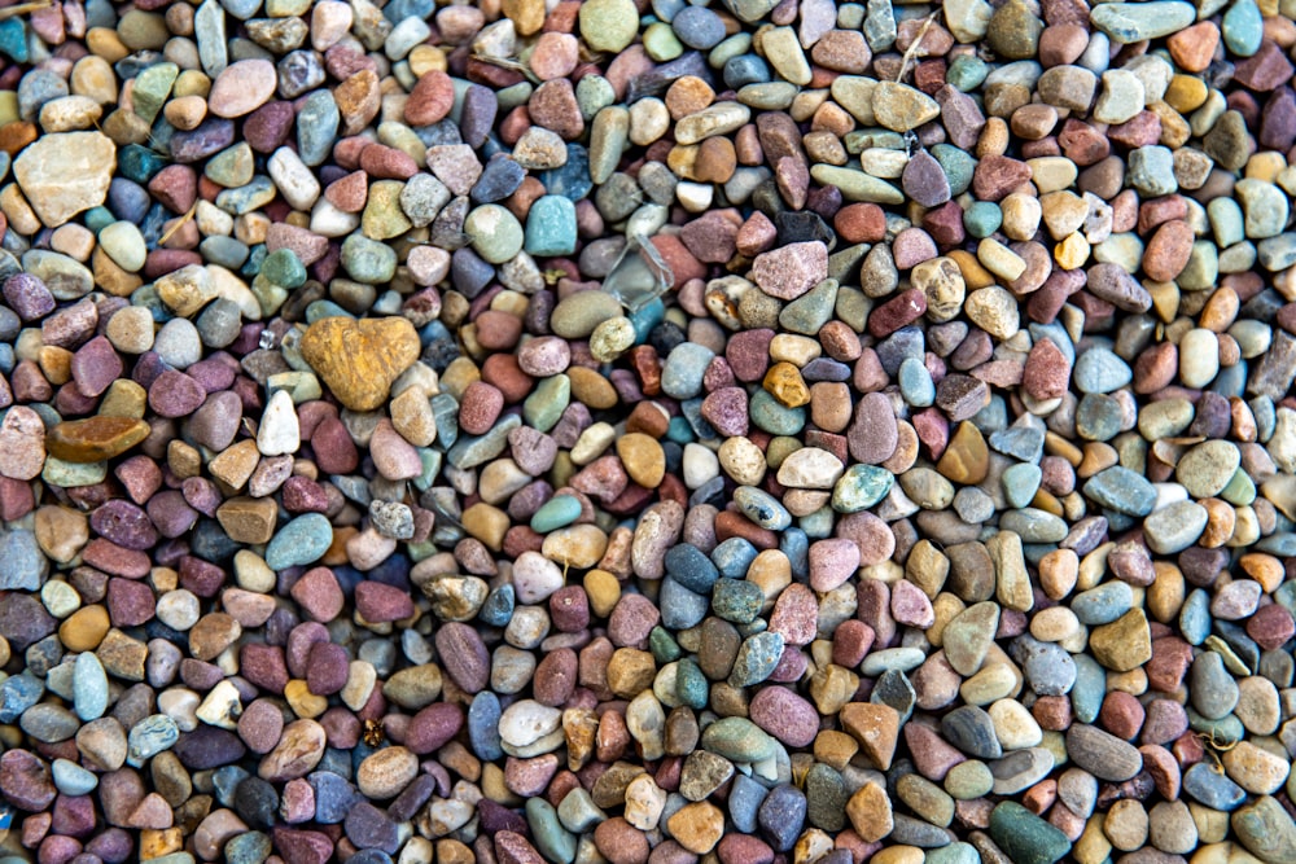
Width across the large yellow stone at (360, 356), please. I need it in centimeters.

3.3

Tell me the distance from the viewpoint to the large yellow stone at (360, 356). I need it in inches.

16.5

